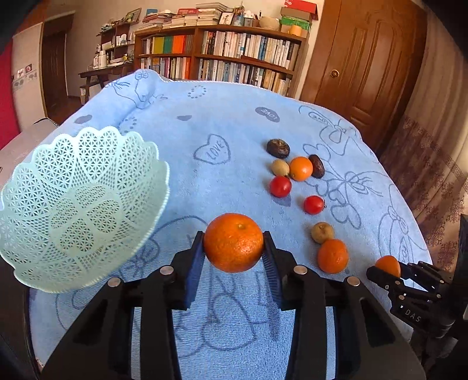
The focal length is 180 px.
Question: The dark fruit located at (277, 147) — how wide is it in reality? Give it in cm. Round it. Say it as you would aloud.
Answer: Four centimetres

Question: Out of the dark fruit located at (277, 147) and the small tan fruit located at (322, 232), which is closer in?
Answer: The small tan fruit

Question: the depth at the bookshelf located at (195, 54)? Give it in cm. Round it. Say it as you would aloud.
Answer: One hundred twelve centimetres

